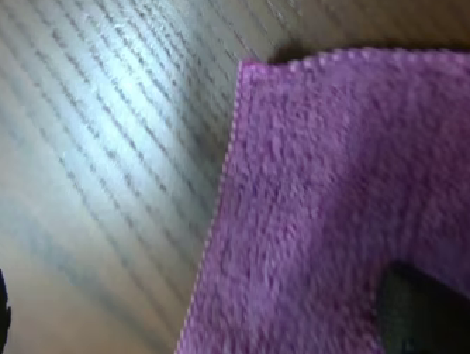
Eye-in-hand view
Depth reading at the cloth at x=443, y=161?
That's 94 mm.
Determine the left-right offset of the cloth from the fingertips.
Looks like 54 mm right.
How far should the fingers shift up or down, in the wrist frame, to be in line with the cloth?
About 27 mm up.
